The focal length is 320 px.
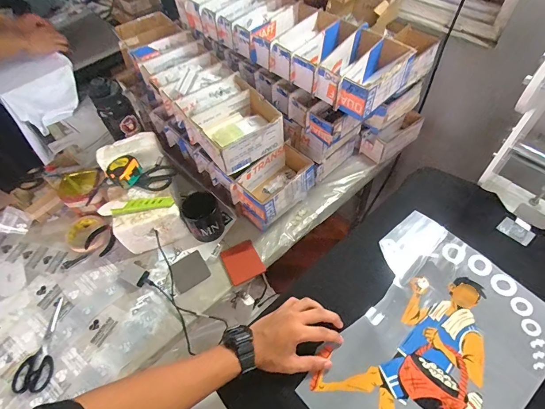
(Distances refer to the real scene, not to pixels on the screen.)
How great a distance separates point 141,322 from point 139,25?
0.836 m

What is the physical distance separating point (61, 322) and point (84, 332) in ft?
0.202

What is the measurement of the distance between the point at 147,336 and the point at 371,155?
0.695m

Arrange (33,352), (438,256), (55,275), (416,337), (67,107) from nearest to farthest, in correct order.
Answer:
(416,337) → (438,256) → (33,352) → (55,275) → (67,107)

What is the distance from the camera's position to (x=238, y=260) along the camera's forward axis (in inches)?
28.56

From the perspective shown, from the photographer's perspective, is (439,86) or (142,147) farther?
(439,86)

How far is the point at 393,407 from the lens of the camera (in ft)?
1.475

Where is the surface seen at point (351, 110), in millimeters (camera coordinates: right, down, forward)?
(154, -183, 629)

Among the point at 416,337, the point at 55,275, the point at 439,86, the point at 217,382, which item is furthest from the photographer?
the point at 439,86

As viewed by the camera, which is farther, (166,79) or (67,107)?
(67,107)

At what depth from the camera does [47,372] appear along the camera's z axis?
0.639m

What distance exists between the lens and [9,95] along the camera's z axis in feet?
3.552

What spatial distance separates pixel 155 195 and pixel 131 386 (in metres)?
0.441

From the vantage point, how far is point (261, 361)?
458mm

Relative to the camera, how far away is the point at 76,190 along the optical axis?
2.830ft

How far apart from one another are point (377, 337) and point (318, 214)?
0.359m

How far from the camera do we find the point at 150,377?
0.382m

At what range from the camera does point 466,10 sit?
2.510ft

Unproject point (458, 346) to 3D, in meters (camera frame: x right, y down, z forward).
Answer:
(0.280, 0.215, 0.487)

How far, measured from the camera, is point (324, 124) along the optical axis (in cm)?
68.1

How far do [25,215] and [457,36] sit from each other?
117.3 centimetres

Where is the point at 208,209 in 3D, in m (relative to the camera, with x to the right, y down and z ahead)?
(-0.148, 0.011, 0.743)

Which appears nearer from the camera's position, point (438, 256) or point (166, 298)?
point (438, 256)
